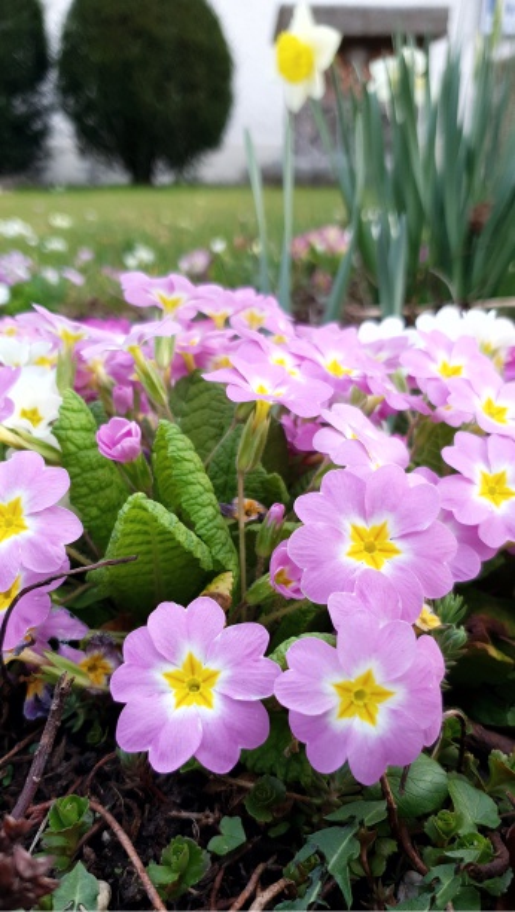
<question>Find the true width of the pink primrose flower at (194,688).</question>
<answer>About 33 millimeters, judging by the image.</answer>
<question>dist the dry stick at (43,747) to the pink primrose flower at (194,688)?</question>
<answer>About 30 millimeters, straight-line.</answer>
